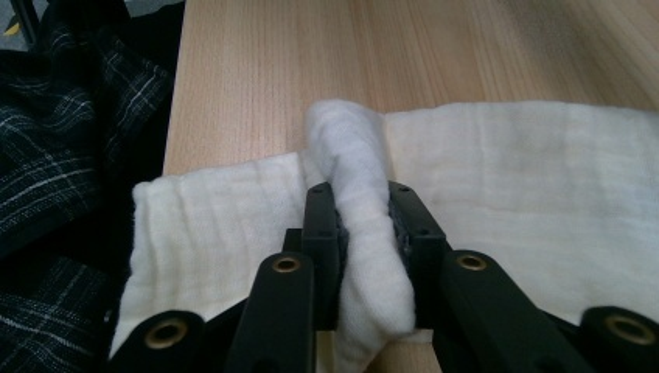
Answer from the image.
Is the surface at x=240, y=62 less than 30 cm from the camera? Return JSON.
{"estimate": true}
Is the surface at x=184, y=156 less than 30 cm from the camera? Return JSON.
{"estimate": true}
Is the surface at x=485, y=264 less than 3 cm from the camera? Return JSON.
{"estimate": false}
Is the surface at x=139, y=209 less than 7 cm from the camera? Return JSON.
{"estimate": false}
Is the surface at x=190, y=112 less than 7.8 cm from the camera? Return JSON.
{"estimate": false}
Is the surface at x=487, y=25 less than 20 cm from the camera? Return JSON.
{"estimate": true}
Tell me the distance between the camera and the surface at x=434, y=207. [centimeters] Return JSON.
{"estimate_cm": 11.5}
